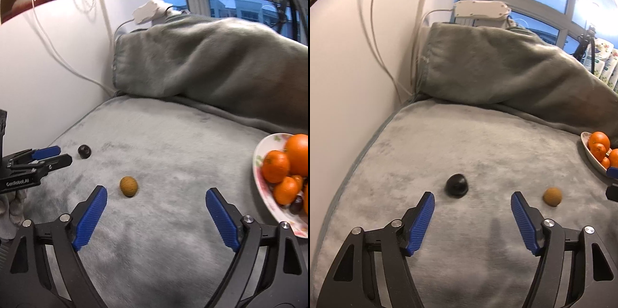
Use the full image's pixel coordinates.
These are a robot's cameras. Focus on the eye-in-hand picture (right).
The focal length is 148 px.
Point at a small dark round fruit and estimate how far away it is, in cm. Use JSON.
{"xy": [457, 186], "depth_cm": 15.8}
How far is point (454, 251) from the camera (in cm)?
11.6
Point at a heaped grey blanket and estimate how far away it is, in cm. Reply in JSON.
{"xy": [512, 69], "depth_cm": 27.5}
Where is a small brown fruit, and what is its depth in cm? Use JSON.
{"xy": [552, 197], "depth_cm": 17.2}
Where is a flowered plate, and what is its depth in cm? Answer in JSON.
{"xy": [583, 138], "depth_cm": 30.9}
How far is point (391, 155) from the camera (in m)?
0.187
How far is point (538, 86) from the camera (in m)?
0.289
